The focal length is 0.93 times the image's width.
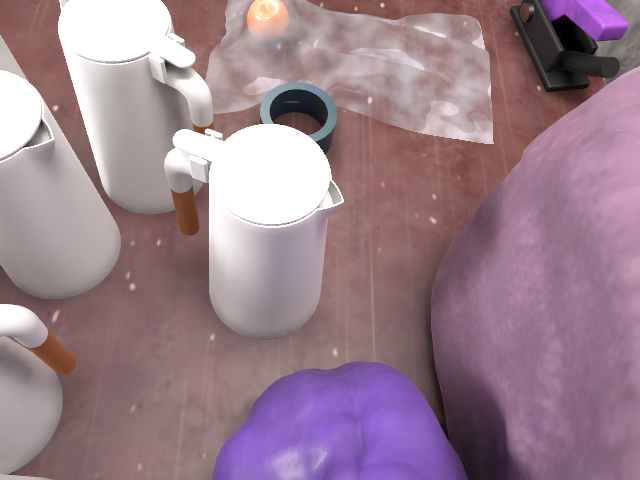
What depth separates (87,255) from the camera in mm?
638

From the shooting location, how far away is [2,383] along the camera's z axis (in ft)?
1.632

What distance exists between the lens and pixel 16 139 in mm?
478

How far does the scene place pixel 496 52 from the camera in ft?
3.027

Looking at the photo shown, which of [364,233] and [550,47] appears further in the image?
[550,47]

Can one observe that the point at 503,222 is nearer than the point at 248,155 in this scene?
No

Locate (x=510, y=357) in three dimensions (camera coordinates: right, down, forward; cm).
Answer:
(15.2, 9.4, 47.8)

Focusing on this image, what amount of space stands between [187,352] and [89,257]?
14.8 cm

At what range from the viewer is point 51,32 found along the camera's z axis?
2.795 feet

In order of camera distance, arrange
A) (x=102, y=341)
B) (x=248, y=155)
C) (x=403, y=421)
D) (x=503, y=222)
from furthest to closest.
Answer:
1. (x=102, y=341)
2. (x=503, y=222)
3. (x=248, y=155)
4. (x=403, y=421)

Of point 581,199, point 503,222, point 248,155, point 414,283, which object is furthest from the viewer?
point 414,283

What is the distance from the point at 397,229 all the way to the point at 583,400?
0.410 meters

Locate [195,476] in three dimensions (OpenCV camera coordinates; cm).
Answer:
(-12.7, 24.1, 61.0)

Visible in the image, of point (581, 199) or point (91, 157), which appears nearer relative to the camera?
point (581, 199)

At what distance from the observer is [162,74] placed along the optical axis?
542 millimetres

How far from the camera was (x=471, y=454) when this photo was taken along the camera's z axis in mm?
545

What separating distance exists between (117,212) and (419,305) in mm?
386

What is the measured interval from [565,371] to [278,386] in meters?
0.229

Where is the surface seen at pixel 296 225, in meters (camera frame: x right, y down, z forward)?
(-0.019, -0.012, 0.477)

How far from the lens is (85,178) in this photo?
59.7cm

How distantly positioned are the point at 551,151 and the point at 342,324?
1.088ft

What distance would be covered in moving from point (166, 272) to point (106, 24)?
28.6 centimetres

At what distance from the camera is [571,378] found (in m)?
0.394
